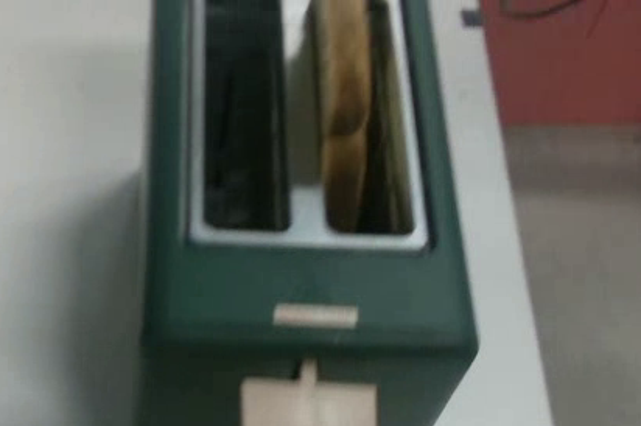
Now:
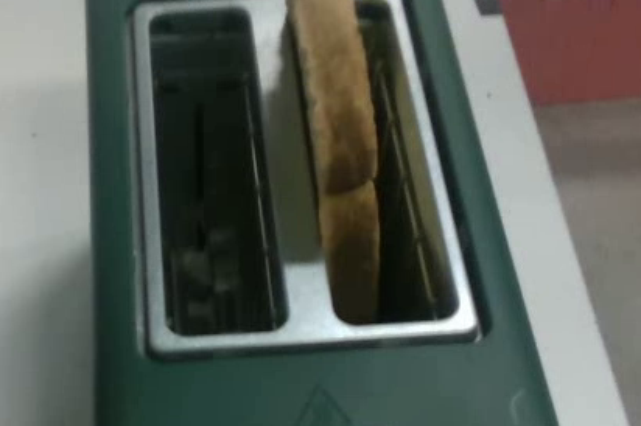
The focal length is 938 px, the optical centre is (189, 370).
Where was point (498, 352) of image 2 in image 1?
[439, 265]
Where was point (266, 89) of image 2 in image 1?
[290, 57]
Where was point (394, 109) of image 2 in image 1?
[383, 86]
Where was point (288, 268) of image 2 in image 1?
[295, 189]
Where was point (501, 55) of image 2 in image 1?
[477, 63]
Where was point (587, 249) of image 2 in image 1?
[545, 259]
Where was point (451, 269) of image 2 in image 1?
[413, 203]
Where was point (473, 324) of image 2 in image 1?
[424, 243]
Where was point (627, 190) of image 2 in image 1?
[587, 209]
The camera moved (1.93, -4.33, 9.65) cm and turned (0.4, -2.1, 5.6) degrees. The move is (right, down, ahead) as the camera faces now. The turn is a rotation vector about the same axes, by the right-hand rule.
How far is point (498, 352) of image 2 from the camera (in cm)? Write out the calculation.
In image 1: (439, 265)
Lens distortion: small
With the camera's turn undone = (439, 265) rotated by (-0.4, 2.1, -5.6) degrees = (465, 245)
Disparity in y = 245 - 352 = -107 px
Pixels from centre = 245 - 370 = -125 px
Depth = (focal length * move down - pixels from centre * move ahead) / disparity = (938 * (-4.33) - (-125) * 9.65) / (-107) = (-4061.54 - (-1206.25)) / (-107) = -2855.29 / (-107) = 26.7 cm
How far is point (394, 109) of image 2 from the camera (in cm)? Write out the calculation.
In image 1: (383, 86)
Lens distortion: small
With the camera's turn undone = (383, 86) rotated by (-0.4, 2.1, -5.6) degrees = (390, 72)
Disparity in y = 72 - 109 = -37 px
Pixels from centre = 72 - 370 = -298 px
Depth = (focal length * move down - pixels from centre * move ahead) / disparity = (938 * (-4.33) - (-298) * 9.65) / (-37) = (-4061.54 - (-2875.7)) / (-37) = -1185.84 / (-37) = 32.0 cm
